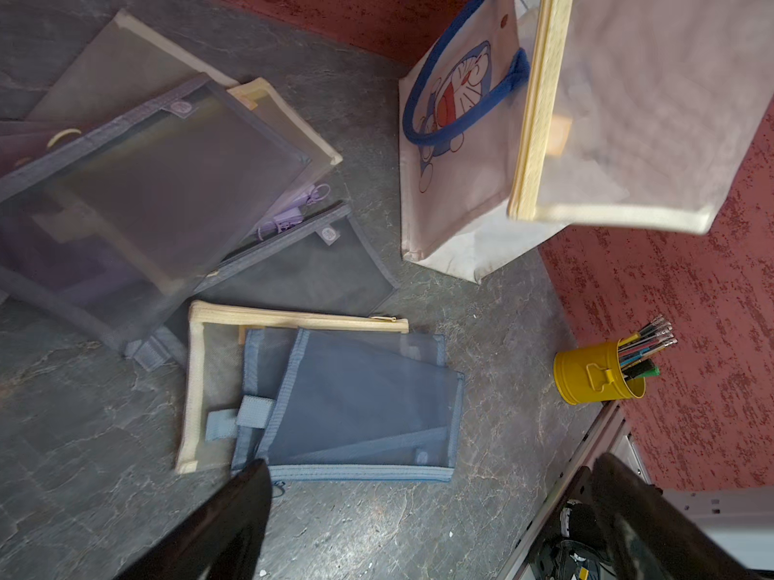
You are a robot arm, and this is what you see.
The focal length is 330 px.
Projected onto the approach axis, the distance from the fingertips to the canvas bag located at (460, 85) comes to 39.7 cm.
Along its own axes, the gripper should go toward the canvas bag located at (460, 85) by 3.3 cm right and 11.5 cm up.
